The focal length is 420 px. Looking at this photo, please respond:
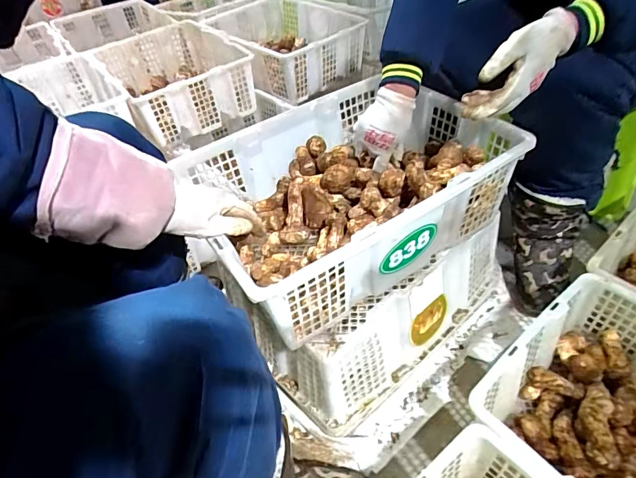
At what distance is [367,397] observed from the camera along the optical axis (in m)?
0.693

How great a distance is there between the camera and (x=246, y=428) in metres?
0.293

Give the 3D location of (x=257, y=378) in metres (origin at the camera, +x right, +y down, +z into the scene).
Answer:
(-0.044, 0.102, 0.308)

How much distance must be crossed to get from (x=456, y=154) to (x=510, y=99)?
132 millimetres

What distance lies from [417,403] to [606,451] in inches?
11.12

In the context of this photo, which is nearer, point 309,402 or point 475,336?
point 309,402

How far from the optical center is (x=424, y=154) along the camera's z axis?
76.1cm

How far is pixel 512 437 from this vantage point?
1.771 ft

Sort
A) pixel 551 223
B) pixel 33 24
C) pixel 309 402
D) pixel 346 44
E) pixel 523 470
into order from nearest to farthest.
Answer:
pixel 523 470 < pixel 309 402 < pixel 551 223 < pixel 346 44 < pixel 33 24

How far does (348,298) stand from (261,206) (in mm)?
283

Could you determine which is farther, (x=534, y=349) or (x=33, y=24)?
(x=33, y=24)

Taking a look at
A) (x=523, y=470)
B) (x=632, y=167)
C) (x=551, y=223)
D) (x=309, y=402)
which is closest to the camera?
(x=523, y=470)

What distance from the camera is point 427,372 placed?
80.1cm

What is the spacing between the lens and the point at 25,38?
1.706 meters

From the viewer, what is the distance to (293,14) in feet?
5.021

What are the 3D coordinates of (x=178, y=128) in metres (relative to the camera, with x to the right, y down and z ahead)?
(-0.385, -0.305, 1.159)

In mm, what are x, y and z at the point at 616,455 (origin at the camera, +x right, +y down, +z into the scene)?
(434, 314, 608)

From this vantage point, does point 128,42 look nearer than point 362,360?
No

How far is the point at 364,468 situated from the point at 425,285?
313mm

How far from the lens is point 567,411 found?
0.707 metres

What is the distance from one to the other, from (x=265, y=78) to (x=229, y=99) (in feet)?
0.505

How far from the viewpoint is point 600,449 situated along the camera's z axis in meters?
0.619

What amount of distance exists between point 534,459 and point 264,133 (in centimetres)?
63.7
